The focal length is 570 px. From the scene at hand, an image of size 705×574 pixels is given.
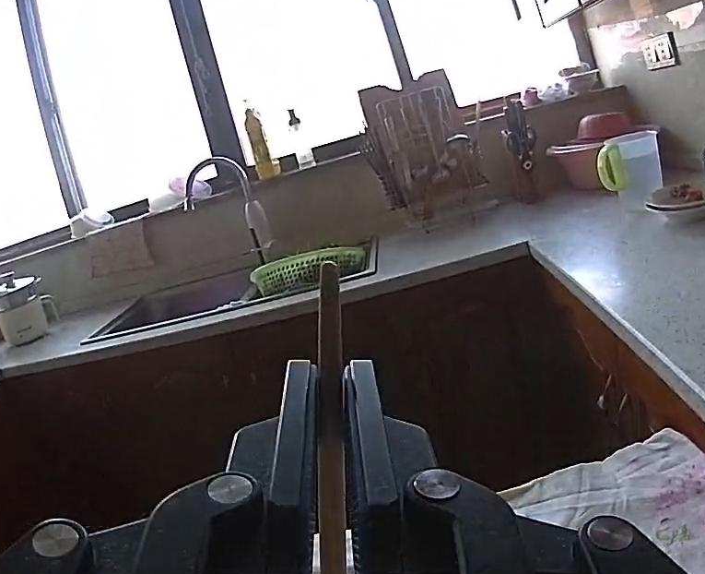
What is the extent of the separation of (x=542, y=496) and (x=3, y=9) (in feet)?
7.448

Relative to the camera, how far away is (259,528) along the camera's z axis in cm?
7.8

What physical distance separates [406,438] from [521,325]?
112.8 cm

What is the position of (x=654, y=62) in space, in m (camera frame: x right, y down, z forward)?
(0.810, -0.567, 1.261)

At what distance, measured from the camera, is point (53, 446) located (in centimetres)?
135.3

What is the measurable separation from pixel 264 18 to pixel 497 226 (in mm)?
1023

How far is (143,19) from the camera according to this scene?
5.523 ft

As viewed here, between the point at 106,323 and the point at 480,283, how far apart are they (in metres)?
1.016

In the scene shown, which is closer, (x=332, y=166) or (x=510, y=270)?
(x=510, y=270)

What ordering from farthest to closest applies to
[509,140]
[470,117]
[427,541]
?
[470,117]
[509,140]
[427,541]

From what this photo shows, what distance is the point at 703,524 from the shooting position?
0.365m

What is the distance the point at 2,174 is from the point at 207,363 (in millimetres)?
1308

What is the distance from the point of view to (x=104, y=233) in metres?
1.723

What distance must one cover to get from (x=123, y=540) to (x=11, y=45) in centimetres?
225.1

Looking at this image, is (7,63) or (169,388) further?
(7,63)

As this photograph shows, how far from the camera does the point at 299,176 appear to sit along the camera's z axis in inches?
65.07

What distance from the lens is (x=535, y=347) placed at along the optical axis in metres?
1.178

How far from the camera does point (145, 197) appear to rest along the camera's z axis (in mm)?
1835

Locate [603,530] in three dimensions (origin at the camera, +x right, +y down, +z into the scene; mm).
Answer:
(36, 35, 70)

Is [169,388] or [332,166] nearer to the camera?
[169,388]

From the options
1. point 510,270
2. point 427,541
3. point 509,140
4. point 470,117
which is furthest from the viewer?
point 470,117

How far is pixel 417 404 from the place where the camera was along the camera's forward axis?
4.057 feet

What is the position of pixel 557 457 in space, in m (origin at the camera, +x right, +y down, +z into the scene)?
(0.461, 0.390, 1.186)
